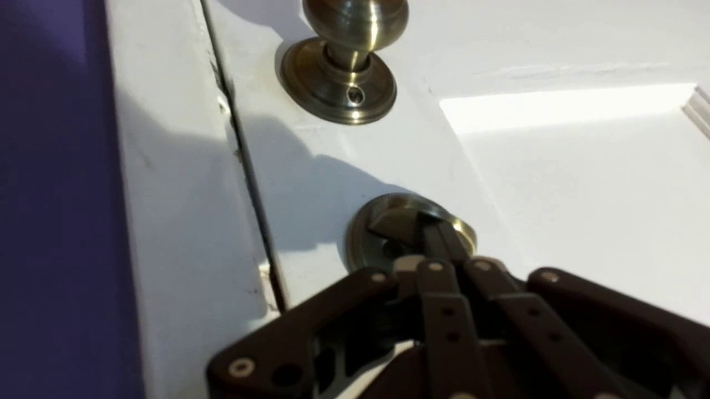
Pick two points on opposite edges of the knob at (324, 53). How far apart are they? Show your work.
Real span ≈ 5.7 cm
Endpoints: (289, 48), (384, 63)
Span in pixels = √((384 − 289)² + (63 − 48)²) = 96 px
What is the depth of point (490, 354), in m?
0.090
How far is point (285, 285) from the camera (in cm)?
16.8
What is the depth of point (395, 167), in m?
0.218
